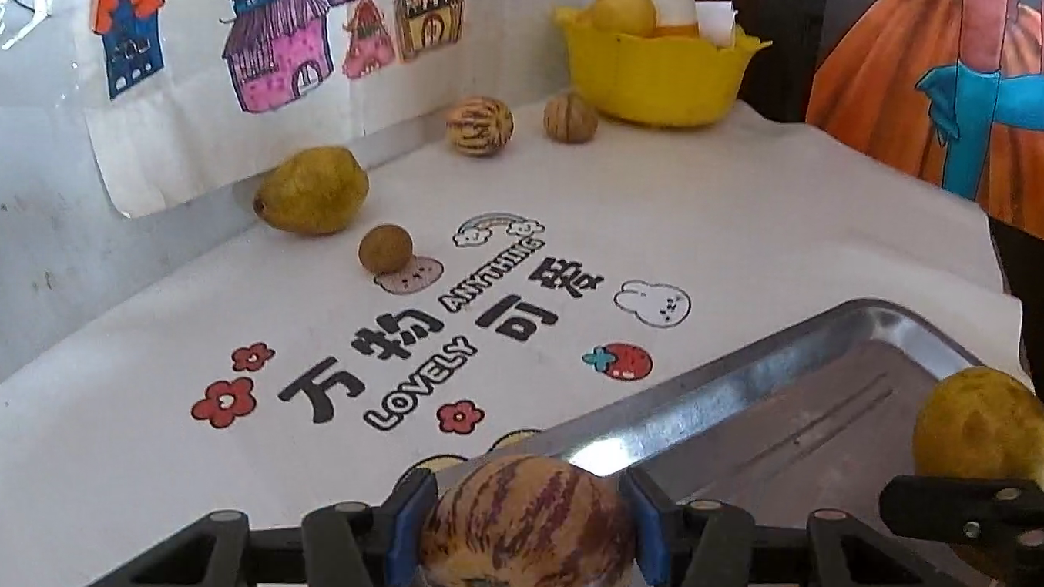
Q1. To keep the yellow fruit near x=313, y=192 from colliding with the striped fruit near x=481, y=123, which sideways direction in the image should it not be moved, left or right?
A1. right

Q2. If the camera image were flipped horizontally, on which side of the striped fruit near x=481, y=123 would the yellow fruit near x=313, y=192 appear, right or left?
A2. right

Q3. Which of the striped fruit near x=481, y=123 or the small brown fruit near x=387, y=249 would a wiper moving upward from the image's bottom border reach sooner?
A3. the small brown fruit

